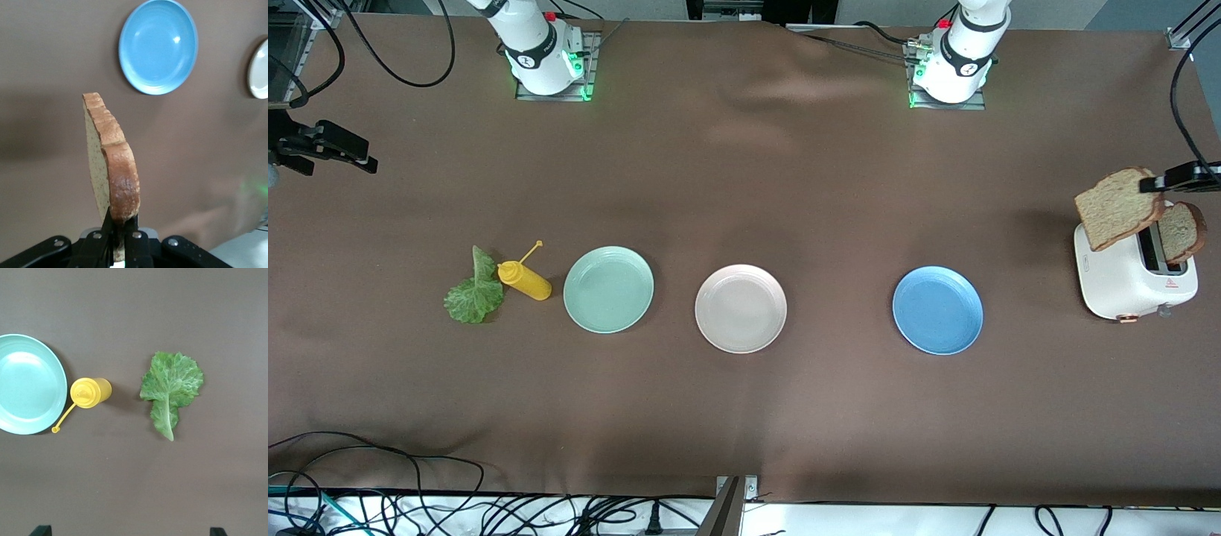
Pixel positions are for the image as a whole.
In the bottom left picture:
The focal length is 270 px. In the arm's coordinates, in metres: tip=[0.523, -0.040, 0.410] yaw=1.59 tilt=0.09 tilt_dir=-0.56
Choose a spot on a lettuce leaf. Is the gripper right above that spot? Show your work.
Lettuce leaf: at (170, 389)
Spot straight below the gripper: (153, 427)
Offset right in the picture: about 0.035 m
Offset up in the picture: about 0.078 m
Picture right, in the arm's axes = (cos(yaw), sin(yaw)) = (cos(1.59), sin(1.59)) = (-0.019, 1.000)
Picture up, in the arm's axes = (-sin(yaw), cos(yaw)) = (-1.000, -0.019)
Move = offset right * picture right + offset up * picture up = 0.035 * (-0.019, 1.000) + 0.078 * (-1.000, -0.019) = (-0.079, 0.034) m
Target = tip + move = (0.523, -0.040) + (-0.079, 0.034) = (0.444, -0.006) m
Distance to move = sqrt((-0.079)^2 + 0.034^2) = 0.086 m
Lined up (within 0.02 m)? 0.086 >= 0.02, so no
